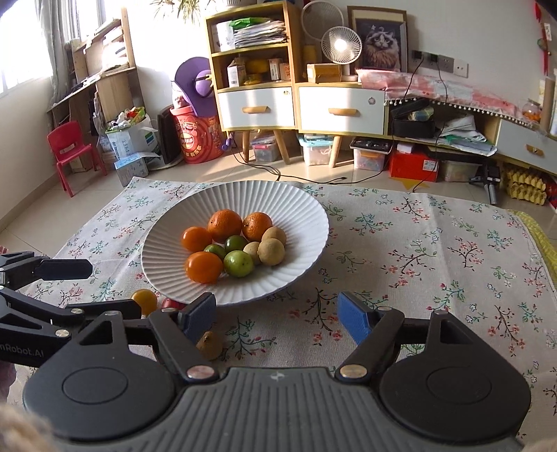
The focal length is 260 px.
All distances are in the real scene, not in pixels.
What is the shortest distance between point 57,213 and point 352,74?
188.8cm

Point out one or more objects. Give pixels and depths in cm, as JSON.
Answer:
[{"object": "orange tomato", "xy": [204, 266], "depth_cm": 23.4}, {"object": "white ribbed bowl", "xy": [306, 215], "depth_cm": 29.9}, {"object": "flowered cloth", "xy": [435, 250], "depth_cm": 26.8}, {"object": "brown fruit", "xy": [208, 345], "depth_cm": 19.6}]

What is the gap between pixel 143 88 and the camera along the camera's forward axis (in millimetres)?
1428

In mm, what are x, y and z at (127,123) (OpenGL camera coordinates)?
(-898, 683, -1268)

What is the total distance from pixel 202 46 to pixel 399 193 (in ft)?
4.668

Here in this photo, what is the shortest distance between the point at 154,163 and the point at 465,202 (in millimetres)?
1560

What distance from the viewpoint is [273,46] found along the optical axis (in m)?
0.857

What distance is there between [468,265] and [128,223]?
0.500 m

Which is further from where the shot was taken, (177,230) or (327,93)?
(327,93)

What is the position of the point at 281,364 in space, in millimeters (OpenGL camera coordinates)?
(4, -106, -195)

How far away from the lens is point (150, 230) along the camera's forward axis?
292 mm

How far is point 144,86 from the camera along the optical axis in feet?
4.653

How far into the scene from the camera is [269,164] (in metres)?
1.274

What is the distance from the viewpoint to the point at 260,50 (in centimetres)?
100.6

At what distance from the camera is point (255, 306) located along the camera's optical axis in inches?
9.45

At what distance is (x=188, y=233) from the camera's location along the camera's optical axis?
280mm

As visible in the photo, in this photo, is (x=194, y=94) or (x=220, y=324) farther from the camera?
(x=194, y=94)
